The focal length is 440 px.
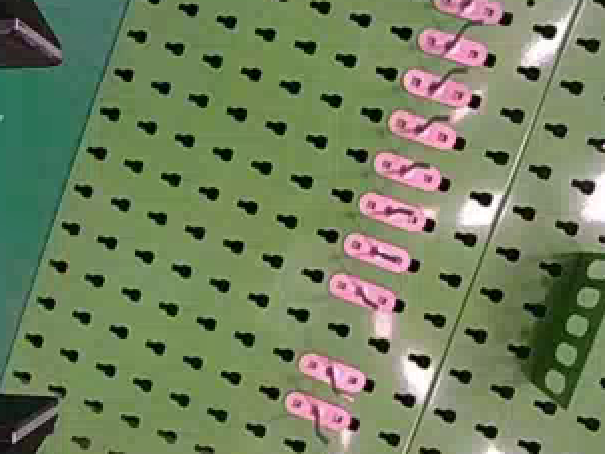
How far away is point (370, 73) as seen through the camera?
484 mm

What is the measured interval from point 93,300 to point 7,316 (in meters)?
0.10

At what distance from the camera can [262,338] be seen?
0.49 meters

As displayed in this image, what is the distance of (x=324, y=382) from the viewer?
0.49m

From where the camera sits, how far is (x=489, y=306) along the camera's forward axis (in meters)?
0.48

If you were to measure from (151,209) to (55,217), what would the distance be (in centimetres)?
12.0

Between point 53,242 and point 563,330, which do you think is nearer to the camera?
point 563,330

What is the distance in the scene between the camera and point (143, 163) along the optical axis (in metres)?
0.49

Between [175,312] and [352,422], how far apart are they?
242 mm

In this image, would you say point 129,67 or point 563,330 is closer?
point 563,330

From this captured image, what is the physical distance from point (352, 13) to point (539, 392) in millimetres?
463

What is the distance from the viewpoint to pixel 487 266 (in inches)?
18.99

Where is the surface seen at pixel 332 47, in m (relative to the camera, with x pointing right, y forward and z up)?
(0.032, 0.485, 0.200)

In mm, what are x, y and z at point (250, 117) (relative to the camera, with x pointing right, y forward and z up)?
(-60, 487, 123)

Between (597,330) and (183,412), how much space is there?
1.422ft

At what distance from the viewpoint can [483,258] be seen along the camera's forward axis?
48.3 centimetres

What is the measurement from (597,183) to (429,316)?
226 mm

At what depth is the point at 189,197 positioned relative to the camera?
491 mm

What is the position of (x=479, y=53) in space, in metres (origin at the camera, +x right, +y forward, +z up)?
(0.190, 0.481, 0.188)

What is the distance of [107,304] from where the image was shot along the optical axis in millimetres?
496
